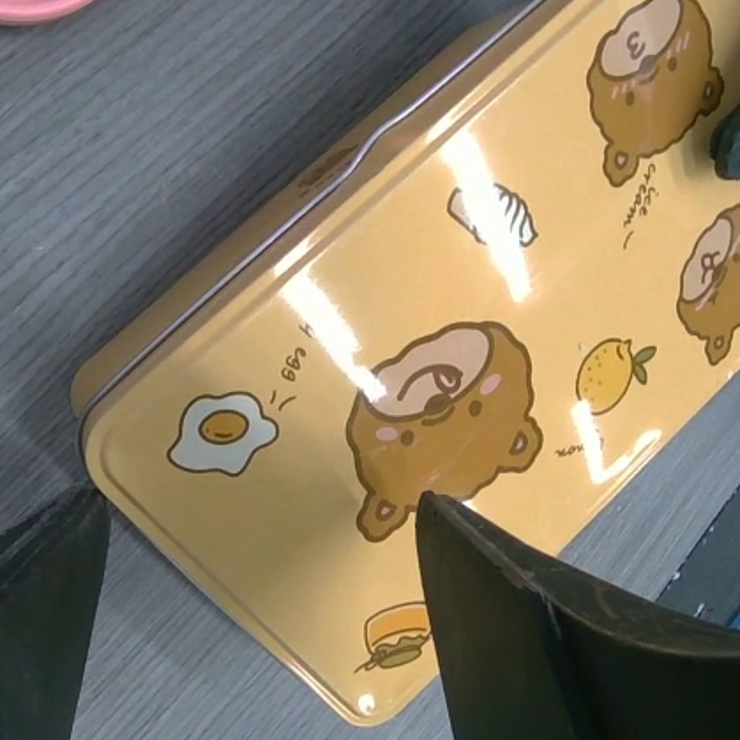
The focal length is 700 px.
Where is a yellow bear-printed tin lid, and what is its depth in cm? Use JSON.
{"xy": [523, 281], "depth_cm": 16.4}
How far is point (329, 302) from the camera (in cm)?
15.0
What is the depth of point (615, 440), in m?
0.189
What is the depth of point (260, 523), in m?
0.156
